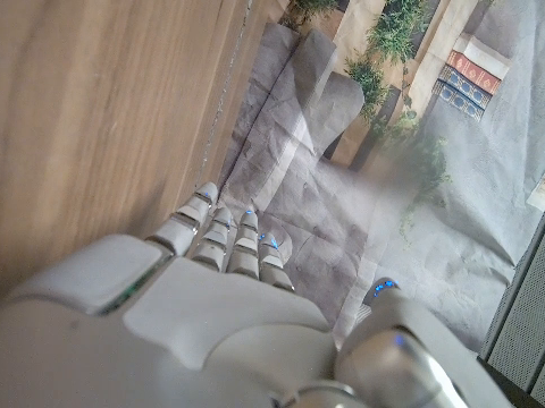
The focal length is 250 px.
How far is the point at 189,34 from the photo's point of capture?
0.16 m

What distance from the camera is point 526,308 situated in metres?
1.26

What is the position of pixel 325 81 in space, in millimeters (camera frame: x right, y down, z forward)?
(117, -253, 579)

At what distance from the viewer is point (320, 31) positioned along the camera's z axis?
558 millimetres

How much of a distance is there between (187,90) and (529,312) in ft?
5.81

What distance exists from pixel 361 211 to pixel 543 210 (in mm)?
476

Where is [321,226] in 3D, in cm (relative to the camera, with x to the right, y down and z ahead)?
(12.1, 5.1, 63.0)

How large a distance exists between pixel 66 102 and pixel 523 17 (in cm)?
88.7

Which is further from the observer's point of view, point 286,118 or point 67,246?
point 286,118

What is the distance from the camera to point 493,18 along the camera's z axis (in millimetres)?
591

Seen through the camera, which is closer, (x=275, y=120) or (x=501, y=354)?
(x=275, y=120)

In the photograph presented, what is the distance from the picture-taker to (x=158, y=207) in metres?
0.20

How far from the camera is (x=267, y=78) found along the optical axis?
0.58 m

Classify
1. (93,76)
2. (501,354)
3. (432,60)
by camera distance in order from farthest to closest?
(501,354), (432,60), (93,76)

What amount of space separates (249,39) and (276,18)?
21.5cm

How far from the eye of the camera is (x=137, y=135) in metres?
0.13

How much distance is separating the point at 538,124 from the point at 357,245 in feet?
1.68

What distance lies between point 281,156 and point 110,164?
50.3 cm

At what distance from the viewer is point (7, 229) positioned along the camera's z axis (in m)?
0.07

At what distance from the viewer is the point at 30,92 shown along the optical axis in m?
0.07

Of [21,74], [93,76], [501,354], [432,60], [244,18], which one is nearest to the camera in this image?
[21,74]

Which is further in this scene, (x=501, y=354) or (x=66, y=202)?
(x=501, y=354)

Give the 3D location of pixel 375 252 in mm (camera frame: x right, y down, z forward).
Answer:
(260, 114, 649)
